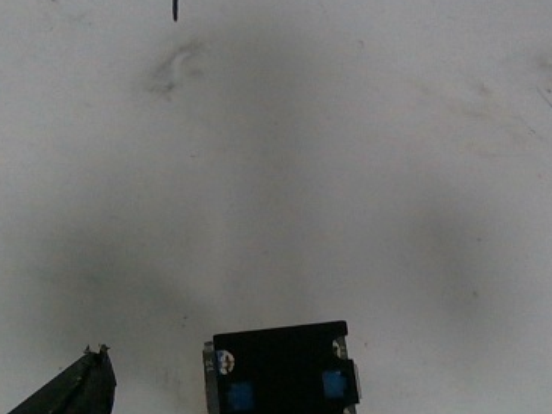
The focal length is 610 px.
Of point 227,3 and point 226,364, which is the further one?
point 227,3

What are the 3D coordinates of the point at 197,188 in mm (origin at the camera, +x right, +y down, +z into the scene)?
(-30, -7, 230)

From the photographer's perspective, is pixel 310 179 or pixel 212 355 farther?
pixel 310 179

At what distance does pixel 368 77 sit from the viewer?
258mm

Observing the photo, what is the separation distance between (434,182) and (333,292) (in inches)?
2.51

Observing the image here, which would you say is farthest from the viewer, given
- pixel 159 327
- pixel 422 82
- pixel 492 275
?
pixel 422 82

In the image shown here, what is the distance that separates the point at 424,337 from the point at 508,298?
0.039m

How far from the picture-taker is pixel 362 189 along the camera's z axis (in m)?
0.238

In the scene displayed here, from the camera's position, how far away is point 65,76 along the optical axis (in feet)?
0.793

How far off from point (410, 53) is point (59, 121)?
149 mm

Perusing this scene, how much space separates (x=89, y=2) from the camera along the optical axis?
25.6 centimetres

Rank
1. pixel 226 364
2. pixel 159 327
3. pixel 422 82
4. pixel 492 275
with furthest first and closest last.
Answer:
pixel 422 82 → pixel 492 275 → pixel 159 327 → pixel 226 364

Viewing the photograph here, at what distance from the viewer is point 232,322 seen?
0.699 ft

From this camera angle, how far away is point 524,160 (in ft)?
0.827

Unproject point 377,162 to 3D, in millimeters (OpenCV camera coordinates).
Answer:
(41, -18, 244)

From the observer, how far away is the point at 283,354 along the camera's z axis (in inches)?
5.54

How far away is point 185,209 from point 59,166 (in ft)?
0.162

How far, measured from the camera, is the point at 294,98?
250 mm

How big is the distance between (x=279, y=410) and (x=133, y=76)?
15.8 cm

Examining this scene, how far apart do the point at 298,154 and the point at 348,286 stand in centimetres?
5.6

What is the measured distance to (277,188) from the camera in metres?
0.234

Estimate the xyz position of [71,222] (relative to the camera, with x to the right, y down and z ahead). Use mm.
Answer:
(-74, 6, 220)

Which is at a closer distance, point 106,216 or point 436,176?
point 106,216
